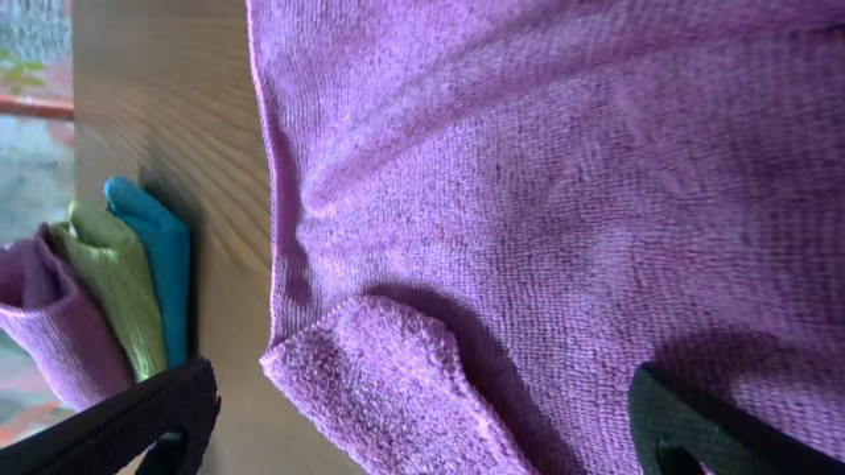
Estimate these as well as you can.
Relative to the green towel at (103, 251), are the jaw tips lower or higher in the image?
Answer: lower
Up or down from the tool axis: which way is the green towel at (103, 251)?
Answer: down
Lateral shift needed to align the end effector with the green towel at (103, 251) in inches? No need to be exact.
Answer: left by 8 inches
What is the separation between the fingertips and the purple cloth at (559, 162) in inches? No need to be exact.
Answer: 3 inches
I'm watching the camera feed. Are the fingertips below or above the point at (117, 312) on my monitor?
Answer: below
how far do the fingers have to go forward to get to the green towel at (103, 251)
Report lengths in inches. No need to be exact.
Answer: 7 inches
